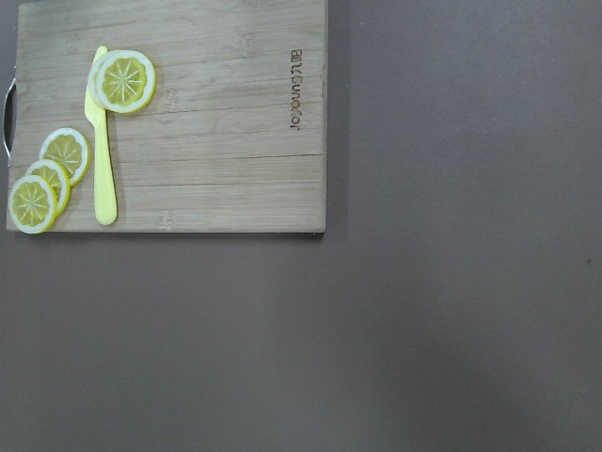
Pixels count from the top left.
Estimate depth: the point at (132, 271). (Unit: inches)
16.4 inches
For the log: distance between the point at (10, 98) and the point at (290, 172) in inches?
13.2 inches
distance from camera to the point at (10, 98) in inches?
18.5 inches
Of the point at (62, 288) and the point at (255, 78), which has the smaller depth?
The point at (255, 78)
